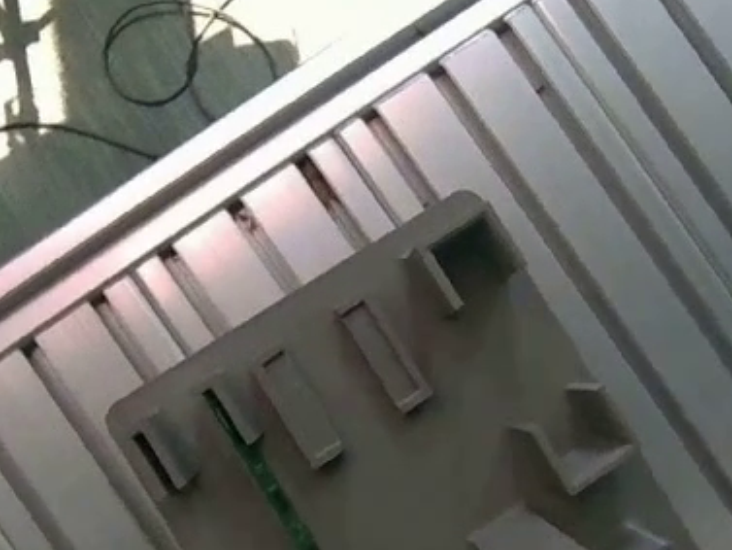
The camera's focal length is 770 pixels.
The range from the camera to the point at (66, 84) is 48.5in.
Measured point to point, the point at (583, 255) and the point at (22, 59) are 44.2in apart.
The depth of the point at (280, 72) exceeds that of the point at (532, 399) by 35.1in.
